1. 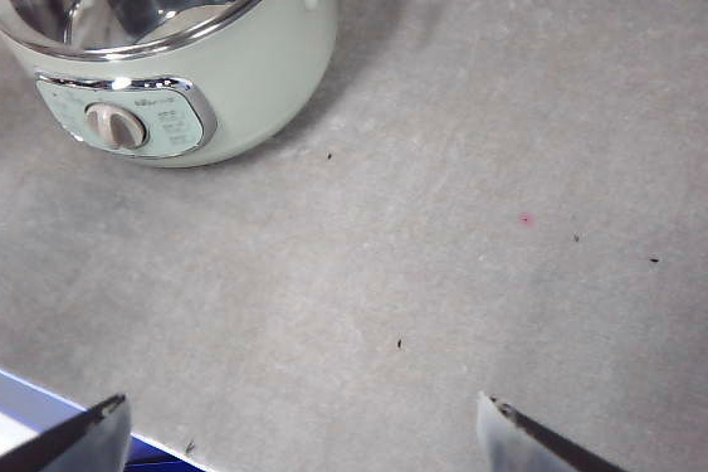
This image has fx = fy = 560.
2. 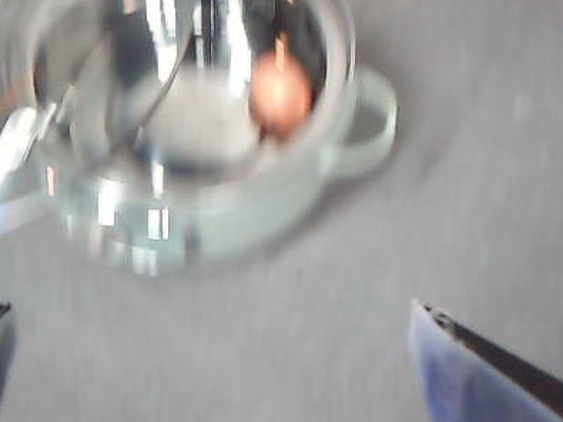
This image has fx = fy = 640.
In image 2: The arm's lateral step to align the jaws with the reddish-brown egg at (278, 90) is 4.1 cm right.
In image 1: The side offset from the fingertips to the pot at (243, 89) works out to 4.8 cm left.
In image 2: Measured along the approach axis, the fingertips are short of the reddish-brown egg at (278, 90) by 37.0 cm.
